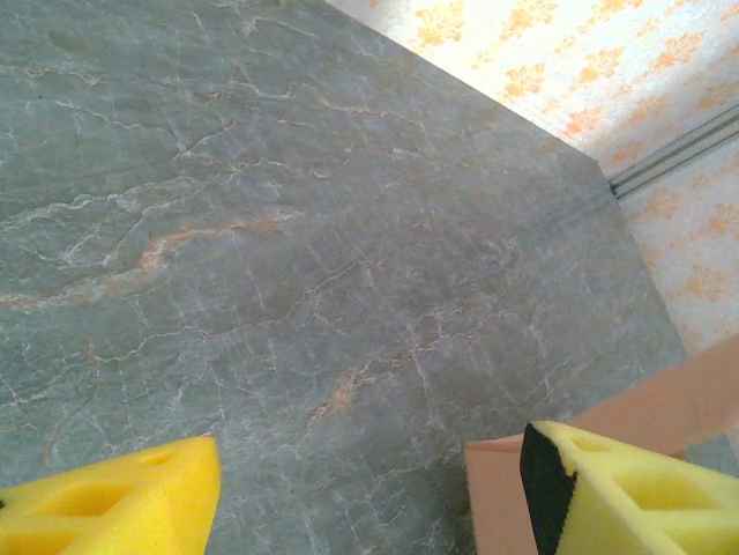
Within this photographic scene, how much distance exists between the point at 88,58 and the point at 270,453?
0.21m

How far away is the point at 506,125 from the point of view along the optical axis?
534mm

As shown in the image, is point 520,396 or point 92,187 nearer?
point 92,187

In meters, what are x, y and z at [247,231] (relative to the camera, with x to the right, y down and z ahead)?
(-0.062, -0.025, 0.241)

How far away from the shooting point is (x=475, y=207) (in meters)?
0.40

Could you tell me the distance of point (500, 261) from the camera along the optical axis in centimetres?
39.0

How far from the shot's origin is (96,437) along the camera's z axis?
0.531 feet

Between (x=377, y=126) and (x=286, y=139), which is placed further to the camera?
(x=377, y=126)

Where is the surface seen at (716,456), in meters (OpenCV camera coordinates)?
(0.392, 0.197, 0.500)

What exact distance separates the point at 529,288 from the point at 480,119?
0.20m

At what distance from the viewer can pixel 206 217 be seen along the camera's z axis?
0.751 feet

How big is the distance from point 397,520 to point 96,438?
142 mm

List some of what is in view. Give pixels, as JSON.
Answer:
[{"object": "box", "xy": [495, 490]}]

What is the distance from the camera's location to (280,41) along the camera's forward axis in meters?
0.33

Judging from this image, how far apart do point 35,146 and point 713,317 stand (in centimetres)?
79.9

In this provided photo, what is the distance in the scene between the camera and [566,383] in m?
0.37

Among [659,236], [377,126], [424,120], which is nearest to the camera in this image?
[377,126]

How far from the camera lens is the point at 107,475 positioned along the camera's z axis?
0.07 m
